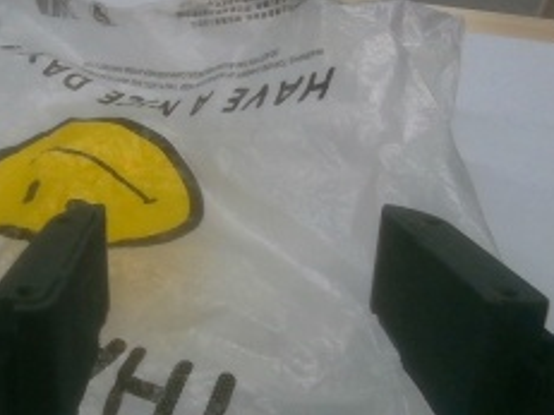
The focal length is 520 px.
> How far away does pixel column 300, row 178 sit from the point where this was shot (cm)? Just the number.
26.2
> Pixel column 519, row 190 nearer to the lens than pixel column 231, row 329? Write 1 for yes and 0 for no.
0
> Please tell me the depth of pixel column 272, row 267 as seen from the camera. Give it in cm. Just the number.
23.2
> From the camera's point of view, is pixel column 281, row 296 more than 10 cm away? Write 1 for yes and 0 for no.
1
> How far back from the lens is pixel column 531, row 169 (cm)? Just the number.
29.2
